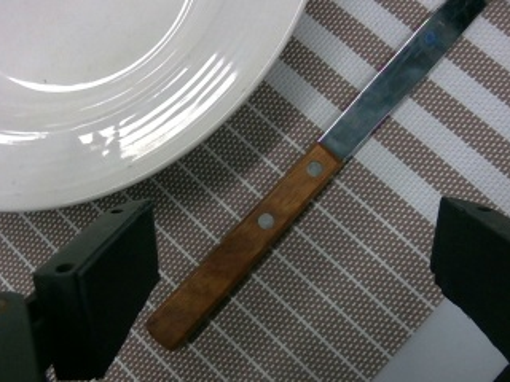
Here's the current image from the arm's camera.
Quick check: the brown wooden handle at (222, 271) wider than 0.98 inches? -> no
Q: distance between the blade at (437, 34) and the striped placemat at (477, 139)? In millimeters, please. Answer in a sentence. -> From the blade at (437, 34) to the striped placemat at (477, 139) it is 46 millimeters.
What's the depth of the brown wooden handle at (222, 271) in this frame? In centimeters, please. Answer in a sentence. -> Looking through the camera, the brown wooden handle at (222, 271) is about 13.2 centimeters away.
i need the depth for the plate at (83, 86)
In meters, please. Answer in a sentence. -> Looking through the camera, the plate at (83, 86) is about 0.143 meters away.
